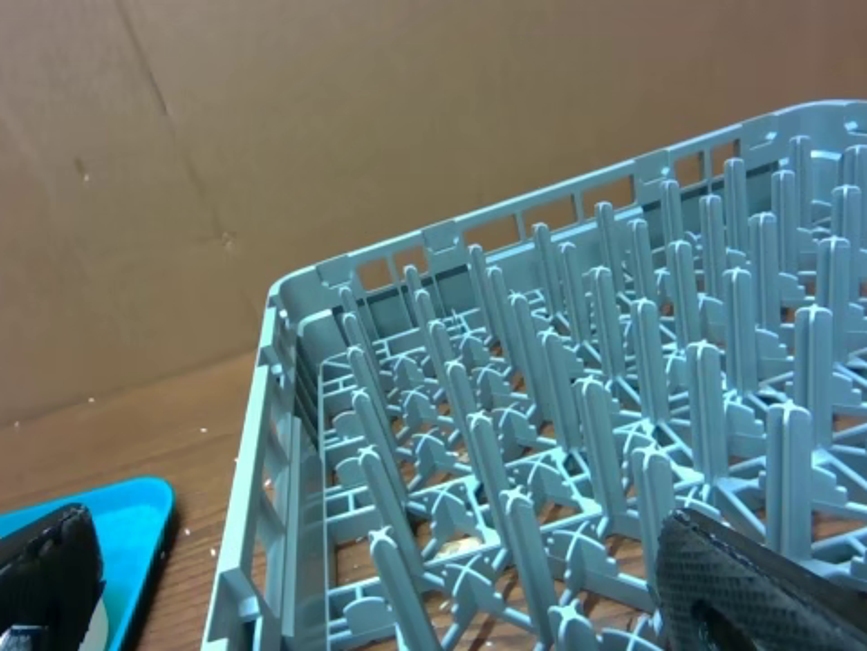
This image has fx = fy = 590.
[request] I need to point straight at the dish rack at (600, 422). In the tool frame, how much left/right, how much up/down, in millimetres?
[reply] 103 mm right, 83 mm down
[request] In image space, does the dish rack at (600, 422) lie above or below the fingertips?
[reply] above
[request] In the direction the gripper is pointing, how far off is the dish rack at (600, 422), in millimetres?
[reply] 156 mm
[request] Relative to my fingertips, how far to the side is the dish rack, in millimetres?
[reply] 103 mm right
